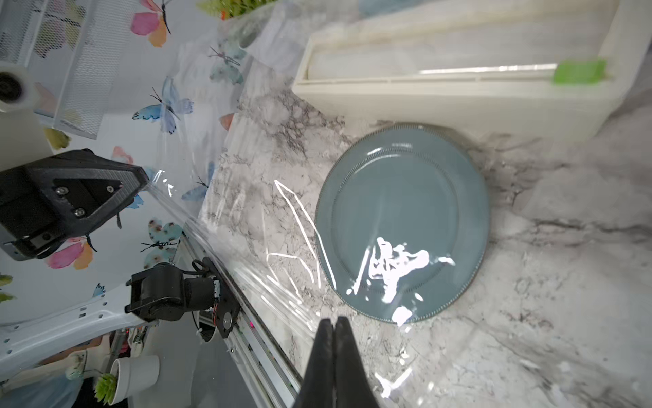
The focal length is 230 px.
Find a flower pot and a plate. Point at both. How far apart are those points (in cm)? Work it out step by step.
Flower pot: at (134, 371), depth ~ 56.1 cm
Plate: at (401, 214), depth ~ 28.6 cm
Gap in the image plane ~ 68.2 cm
Depth gap = 56.1 - 28.6 = 27.5 cm
Total distance = sqrt(gap in the image plane**2 + depth gap**2) = sqrt(68.2**2 + 27.5**2) = 73.5 cm
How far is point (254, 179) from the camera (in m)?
0.510
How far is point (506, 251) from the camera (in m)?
0.215
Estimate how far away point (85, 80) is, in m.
0.498
